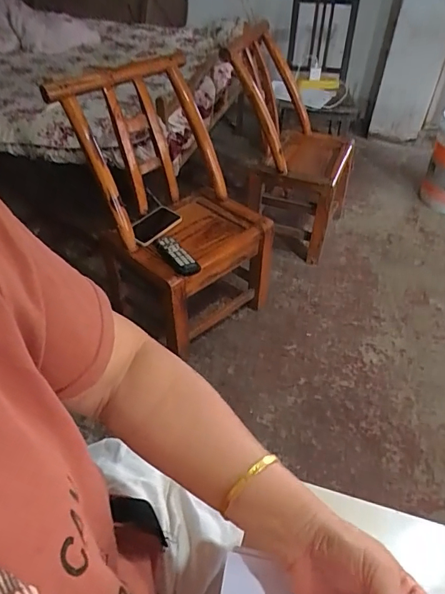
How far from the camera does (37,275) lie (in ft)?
0.942

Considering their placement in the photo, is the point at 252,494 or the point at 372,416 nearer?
the point at 252,494

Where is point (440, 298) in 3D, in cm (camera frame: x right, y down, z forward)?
(74.7, 0.5, 154.6)

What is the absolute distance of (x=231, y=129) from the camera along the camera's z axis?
7.387 ft

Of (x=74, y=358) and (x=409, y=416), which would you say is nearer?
(x=74, y=358)

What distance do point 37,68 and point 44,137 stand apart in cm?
70.2

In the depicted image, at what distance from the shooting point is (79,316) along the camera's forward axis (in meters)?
0.324

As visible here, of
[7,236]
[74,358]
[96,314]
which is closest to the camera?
[7,236]

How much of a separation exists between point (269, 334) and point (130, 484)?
0.958 metres

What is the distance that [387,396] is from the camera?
127.7 centimetres

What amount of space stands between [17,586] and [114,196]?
964mm

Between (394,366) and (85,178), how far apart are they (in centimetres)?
116.2

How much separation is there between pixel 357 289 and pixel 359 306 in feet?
0.271

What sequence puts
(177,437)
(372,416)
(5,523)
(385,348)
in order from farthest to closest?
(385,348), (372,416), (177,437), (5,523)

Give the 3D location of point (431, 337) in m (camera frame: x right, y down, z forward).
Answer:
(0.653, 0.128, 1.412)

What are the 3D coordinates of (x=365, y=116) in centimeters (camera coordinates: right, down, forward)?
(72.9, -91.7, 229.9)

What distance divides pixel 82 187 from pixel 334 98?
1121mm

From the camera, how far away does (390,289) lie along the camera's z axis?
5.219ft

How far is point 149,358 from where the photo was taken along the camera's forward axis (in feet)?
1.327

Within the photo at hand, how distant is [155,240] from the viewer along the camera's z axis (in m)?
1.185

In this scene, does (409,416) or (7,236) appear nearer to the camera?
(7,236)

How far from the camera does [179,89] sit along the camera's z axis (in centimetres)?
118.5

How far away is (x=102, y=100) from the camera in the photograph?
1.446 m
